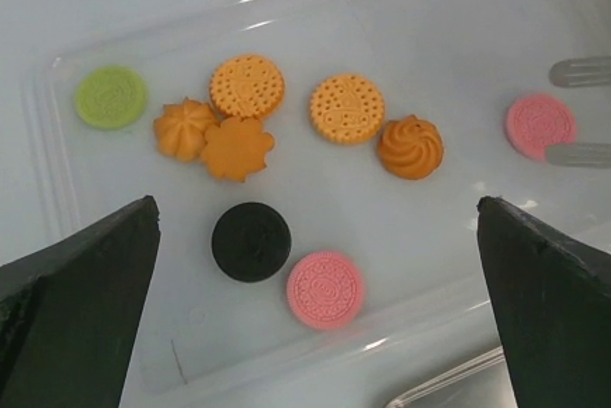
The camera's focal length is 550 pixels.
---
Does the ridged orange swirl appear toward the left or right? Right.
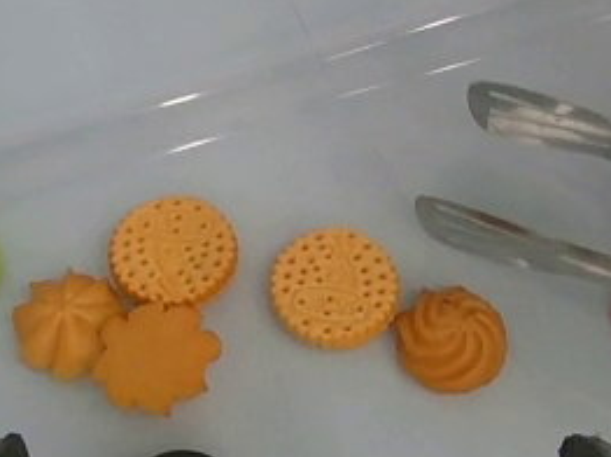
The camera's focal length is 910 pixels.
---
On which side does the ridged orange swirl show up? Right.
